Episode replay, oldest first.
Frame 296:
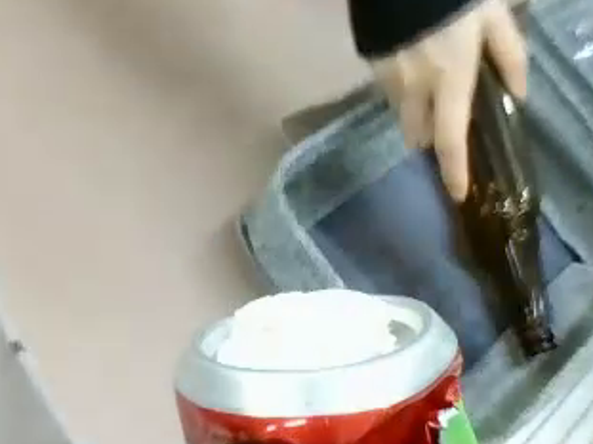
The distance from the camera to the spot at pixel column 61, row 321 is 404 millimeters.
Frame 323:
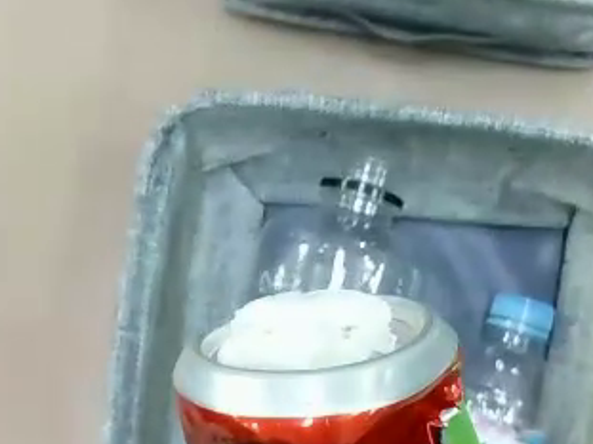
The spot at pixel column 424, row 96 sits 375 millimeters from the camera.
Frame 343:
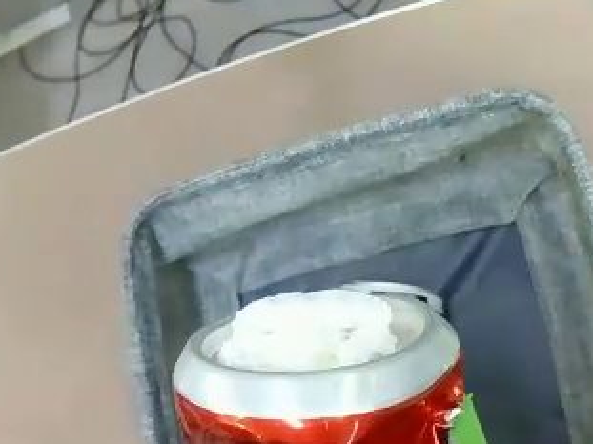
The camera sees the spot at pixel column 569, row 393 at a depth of 325 millimeters.
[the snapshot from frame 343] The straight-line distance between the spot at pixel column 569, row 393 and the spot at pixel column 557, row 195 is 103 millimeters.
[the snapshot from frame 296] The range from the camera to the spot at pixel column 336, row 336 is 123 millimeters.
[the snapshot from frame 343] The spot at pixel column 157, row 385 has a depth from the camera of 321 millimeters.
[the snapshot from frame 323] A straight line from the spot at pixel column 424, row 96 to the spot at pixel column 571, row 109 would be 85 millimeters long.
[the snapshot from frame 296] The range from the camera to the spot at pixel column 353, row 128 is 459 millimeters.
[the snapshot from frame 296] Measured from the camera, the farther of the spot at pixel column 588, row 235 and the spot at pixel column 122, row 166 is the spot at pixel column 588, row 235.
